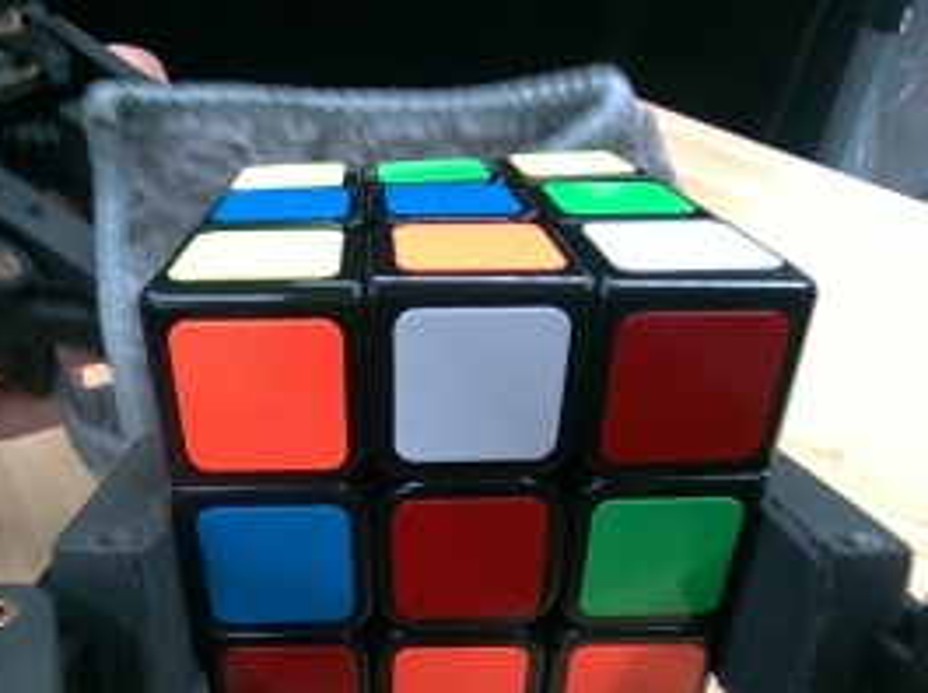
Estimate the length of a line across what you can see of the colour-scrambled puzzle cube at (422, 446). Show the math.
Physical size ≈ 6.0 cm
Edges: (166, 446), (772, 446)
Apparent size = 772 - 166 = 606 px
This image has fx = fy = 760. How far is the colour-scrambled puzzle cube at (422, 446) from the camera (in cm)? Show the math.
Distance = focal length · physical size / apparent size = 760 · 6.0 / 606 = 7.5 cm
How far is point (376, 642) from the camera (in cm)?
8.7
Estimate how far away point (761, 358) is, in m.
0.071
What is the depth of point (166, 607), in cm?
7.6
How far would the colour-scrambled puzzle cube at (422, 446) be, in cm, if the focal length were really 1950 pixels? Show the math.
Distance = focal length · physical size / apparent size = 1950 · 6.0 / 606 = 19.3 cm
